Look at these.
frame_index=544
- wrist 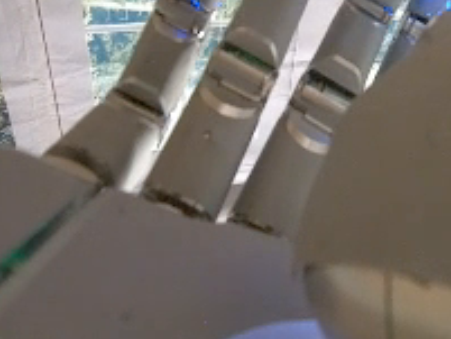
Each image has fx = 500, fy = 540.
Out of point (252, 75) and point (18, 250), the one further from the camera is point (252, 75).
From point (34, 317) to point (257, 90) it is 3 inches.
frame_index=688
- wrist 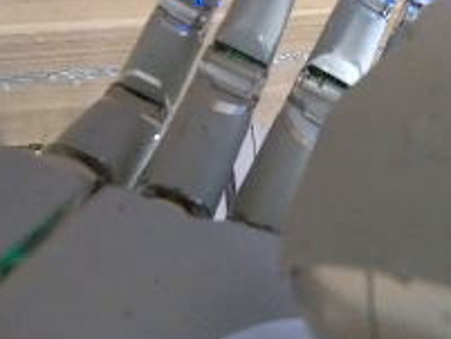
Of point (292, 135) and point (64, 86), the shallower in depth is point (292, 135).
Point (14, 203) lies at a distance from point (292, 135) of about 2 inches.
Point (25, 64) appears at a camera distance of 12 inches.
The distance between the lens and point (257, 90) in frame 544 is 5 inches.
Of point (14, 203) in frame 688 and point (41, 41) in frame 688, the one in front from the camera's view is point (14, 203) in frame 688.
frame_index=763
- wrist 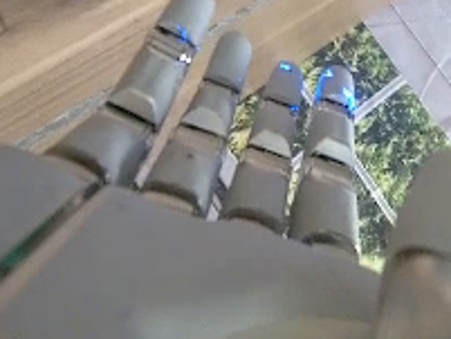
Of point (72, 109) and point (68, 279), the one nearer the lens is point (68, 279).
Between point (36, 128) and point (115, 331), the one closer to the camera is point (115, 331).
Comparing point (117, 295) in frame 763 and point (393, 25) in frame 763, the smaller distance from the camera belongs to point (117, 295) in frame 763.
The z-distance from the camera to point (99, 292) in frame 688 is 3 inches.
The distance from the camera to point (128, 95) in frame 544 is 5 inches.
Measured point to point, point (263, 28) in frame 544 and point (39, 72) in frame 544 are 23 inches apart.
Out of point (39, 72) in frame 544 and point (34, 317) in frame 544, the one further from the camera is point (39, 72) in frame 544.
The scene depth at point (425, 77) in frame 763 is 23 inches.
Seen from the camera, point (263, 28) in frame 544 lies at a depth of 5 inches.
